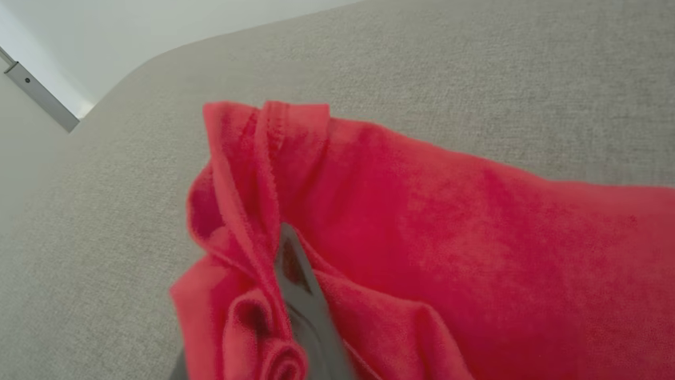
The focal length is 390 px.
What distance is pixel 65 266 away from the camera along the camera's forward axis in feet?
0.800

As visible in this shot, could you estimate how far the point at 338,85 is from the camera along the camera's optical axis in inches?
10.29

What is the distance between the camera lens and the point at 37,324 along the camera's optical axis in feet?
0.720

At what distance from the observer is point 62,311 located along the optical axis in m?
0.215

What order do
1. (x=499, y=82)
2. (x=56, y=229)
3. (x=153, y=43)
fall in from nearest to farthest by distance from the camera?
(x=499, y=82), (x=56, y=229), (x=153, y=43)

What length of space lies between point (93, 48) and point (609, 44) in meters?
0.874

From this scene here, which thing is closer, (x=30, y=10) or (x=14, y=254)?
(x=14, y=254)

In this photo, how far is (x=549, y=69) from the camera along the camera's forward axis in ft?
0.646

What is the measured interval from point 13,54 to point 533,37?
112.9cm

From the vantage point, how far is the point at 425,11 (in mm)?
287

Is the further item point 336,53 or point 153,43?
point 153,43

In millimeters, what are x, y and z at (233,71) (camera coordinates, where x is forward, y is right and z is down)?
(348, -92, -105)

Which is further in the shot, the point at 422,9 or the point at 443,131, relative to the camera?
the point at 422,9

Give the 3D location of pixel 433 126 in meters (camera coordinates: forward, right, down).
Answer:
(0.196, 0.044, -0.030)

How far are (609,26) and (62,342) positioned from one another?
0.326m

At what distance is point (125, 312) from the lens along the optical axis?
190mm

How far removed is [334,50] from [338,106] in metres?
0.077

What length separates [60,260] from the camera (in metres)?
0.251

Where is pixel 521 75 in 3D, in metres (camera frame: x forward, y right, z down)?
(0.201, 0.084, -0.053)

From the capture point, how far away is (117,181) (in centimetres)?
29.6

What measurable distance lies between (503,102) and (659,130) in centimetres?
5.7

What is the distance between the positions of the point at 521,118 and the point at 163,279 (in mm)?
186

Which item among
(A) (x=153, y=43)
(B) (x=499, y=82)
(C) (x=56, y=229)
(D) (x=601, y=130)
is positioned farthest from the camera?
(A) (x=153, y=43)
